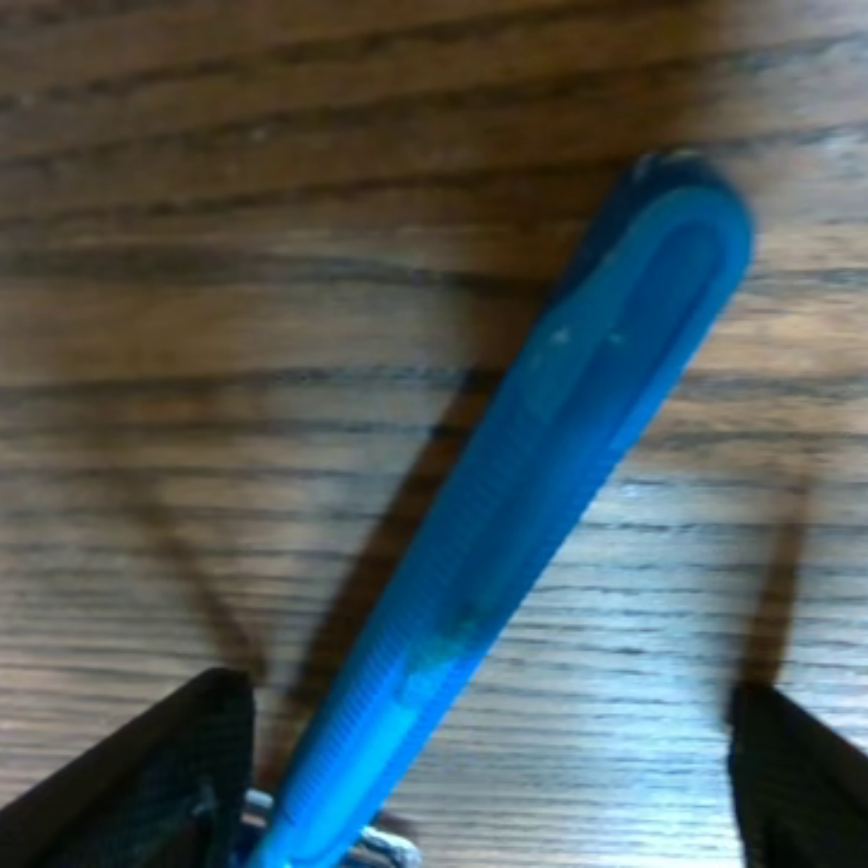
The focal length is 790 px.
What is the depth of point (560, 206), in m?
0.06
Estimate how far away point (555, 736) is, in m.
0.10
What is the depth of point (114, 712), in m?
0.11
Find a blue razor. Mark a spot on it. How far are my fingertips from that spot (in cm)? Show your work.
Where the fingertips would meet: at (479, 713), depth ≈ 9.5 cm
Blue razor: at (654, 276), depth ≈ 5.8 cm
Forward = object depth − fingertip depth = 5.8 − 9.5 = -3.7 cm
Right of the fingertips ≈ 1.3 cm
Down from the fingertips ≈ -4.6 cm
Total distance = √(forward² + right² + down²) = √((-3.7)² + 1.3² + (-4.6)²) = 6.0 cm
